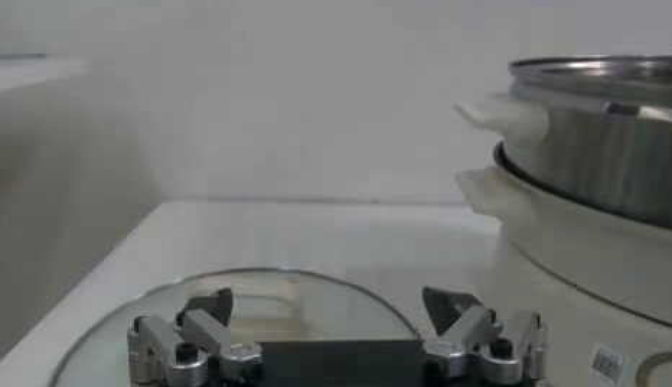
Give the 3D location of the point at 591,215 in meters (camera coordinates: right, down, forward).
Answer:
(0.147, 0.013, 0.285)

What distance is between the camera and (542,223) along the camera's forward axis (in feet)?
1.056

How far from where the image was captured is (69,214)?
710 mm

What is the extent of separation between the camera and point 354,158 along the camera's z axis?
690 millimetres

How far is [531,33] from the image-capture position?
63.5cm

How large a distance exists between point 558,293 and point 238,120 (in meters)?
0.481

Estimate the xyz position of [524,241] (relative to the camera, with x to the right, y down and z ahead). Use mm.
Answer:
(131, 34, 345)

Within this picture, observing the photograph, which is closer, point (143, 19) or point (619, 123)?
point (619, 123)

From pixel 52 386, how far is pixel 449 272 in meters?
0.380

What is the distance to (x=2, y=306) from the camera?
759 millimetres

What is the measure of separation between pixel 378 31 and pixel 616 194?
42.9 centimetres

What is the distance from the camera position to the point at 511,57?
64.5 cm

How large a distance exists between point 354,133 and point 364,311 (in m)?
0.310

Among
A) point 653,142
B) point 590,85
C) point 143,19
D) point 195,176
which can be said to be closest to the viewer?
point 653,142

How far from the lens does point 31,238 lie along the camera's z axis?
72.1 centimetres

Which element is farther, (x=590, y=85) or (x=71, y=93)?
(x=71, y=93)

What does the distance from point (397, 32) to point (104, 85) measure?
0.414m

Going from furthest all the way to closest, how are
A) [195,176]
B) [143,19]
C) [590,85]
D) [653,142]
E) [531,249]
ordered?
[195,176]
[143,19]
[531,249]
[590,85]
[653,142]

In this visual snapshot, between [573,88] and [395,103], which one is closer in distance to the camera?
[573,88]

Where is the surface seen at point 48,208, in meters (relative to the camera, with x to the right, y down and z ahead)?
(-0.449, 0.024, 0.706)

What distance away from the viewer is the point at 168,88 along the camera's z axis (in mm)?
654

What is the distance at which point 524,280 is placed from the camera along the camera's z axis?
350 mm

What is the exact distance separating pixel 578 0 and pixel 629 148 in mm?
443
